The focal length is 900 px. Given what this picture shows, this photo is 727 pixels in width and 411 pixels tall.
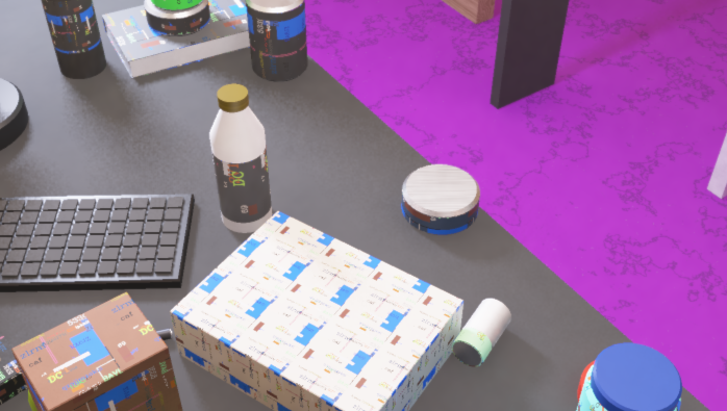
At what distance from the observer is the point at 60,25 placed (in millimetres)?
1126

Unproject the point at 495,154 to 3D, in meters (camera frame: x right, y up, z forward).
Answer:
(0.352, 0.136, 2.394)

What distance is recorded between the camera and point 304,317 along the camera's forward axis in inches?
31.78

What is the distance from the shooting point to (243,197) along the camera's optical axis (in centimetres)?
94.0

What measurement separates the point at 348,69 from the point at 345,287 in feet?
6.26

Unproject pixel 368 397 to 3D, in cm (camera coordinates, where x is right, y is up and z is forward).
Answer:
(0.4, -15.9, 74.5)

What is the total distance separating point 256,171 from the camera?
0.93 meters

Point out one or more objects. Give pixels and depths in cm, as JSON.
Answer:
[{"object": "can", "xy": [440, 200], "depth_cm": 96.3}, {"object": "book", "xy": [178, 51], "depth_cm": 119.1}, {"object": "jar", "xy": [627, 400], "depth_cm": 66.1}, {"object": "bottle", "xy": [240, 162], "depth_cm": 90.8}]

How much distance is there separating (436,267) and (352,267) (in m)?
0.12

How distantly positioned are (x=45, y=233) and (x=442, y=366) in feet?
1.44

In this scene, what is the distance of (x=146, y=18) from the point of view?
1.24m

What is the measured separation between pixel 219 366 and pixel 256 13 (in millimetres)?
481

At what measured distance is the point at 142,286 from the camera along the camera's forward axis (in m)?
0.91

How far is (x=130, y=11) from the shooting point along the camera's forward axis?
125.1 centimetres

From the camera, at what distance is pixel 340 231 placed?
978 millimetres
